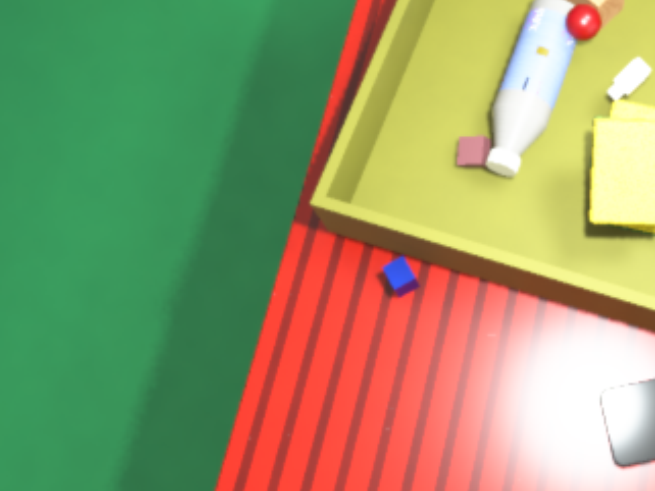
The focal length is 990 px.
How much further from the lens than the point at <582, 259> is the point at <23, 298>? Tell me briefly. The gap is 1.11 m.
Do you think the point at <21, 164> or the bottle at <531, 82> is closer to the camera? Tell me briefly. Should be the bottle at <531, 82>.
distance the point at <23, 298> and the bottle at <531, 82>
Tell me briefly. Estimated: 1.34 m.
